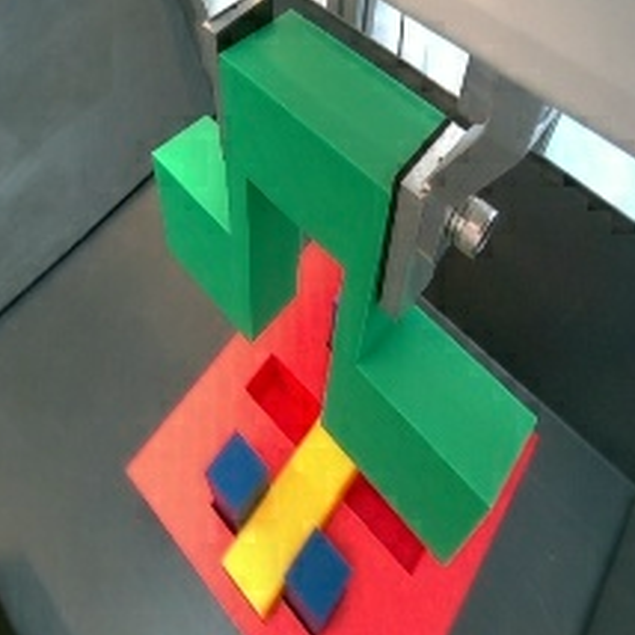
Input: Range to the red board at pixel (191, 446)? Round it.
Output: 36 cm.
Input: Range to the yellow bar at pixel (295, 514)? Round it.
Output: 31 cm.
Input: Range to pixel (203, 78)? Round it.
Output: 57 cm.
